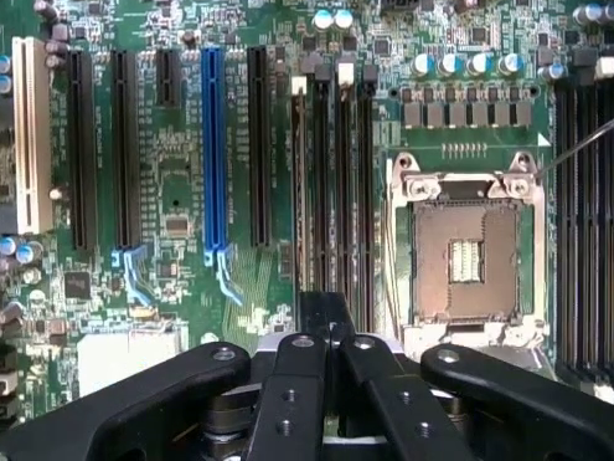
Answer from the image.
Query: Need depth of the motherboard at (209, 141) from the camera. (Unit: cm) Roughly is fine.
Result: Approx. 22 centimetres
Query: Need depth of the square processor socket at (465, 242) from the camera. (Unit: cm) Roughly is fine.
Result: Approx. 23 centimetres
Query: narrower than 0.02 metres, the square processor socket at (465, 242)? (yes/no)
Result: No
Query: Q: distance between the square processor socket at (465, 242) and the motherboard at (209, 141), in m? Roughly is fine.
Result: Approx. 0.13 metres
